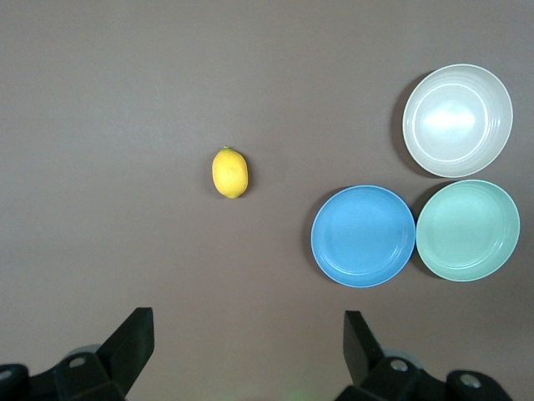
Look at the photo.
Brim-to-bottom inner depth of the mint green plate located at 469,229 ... 0.5 inches
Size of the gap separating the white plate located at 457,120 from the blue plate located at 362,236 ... 2.8 inches
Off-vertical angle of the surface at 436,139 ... 89 deg
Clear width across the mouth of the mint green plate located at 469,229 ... 7.3 inches
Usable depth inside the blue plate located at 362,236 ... 0.6 inches
